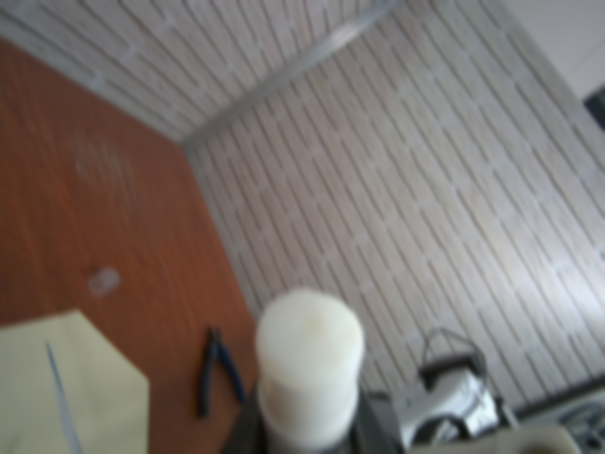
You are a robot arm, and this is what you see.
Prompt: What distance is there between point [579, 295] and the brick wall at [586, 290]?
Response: 0.018 meters.

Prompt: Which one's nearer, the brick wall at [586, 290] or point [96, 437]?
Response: Point [96, 437].

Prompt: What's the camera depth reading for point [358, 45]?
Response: 0.742 meters.

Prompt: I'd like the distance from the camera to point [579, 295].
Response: 0.562 meters.

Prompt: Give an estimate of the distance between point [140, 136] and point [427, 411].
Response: 0.749 meters.

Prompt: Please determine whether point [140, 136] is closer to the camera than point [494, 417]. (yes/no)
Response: No.

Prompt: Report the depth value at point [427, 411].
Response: 0.296 meters.

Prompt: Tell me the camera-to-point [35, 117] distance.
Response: 0.396 meters.

